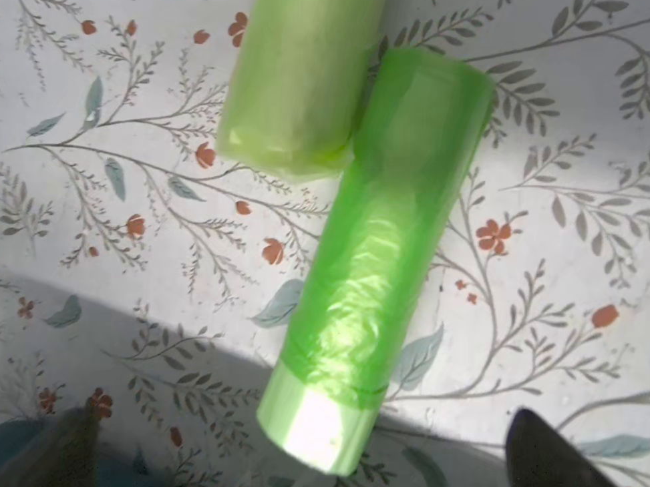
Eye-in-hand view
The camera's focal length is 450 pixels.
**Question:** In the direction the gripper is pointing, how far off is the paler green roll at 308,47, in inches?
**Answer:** 3.8

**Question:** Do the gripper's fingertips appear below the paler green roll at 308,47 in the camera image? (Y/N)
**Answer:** Y.

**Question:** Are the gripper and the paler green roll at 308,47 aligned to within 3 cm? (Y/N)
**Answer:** N.

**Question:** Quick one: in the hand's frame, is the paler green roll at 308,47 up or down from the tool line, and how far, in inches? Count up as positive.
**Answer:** 2.2

